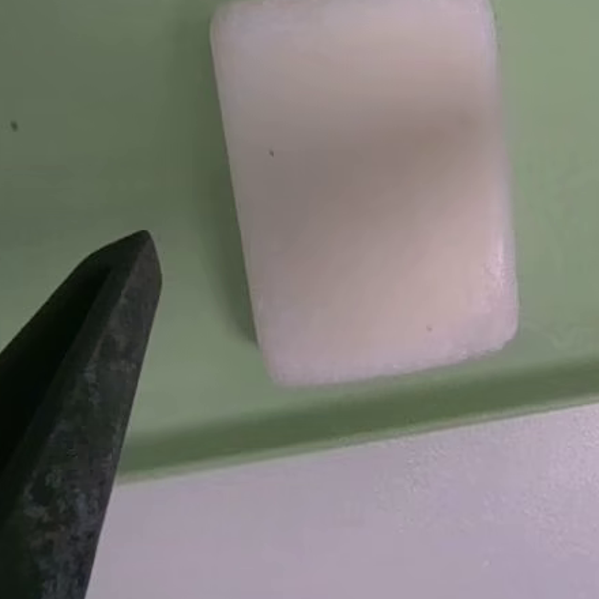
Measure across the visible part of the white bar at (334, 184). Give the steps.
True span ≈ 5.9 cm
Opposite edges: (235, 198), (510, 160)
Span in the image = √((510 − 235)² + (198 − 160)²) = 278 px
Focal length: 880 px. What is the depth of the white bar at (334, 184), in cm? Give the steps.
Distance = focal length × true span / span in the image = 880 × 5.9 / 278 = 18.7 cm
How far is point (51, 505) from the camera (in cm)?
8.4
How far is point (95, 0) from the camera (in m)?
0.20
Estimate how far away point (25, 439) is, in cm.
8.3
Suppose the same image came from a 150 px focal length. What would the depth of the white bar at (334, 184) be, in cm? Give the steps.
Distance = focal length × true span / span in the image = 150 × 5.9 / 278 = 3.2 cm
